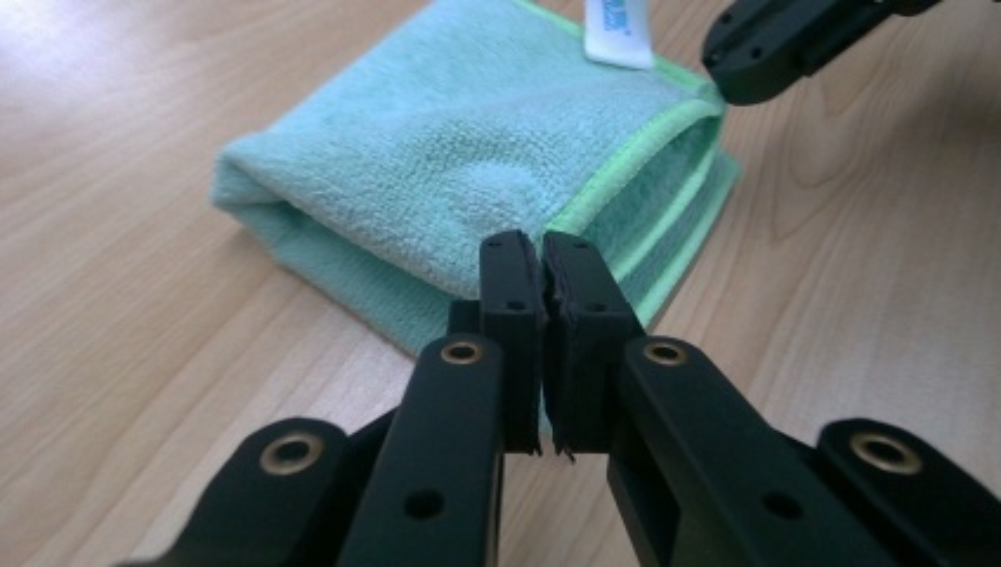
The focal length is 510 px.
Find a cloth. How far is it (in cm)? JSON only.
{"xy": [473, 135], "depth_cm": 13.5}
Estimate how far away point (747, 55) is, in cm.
13.6
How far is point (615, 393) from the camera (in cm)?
8.1
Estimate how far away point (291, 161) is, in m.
0.129
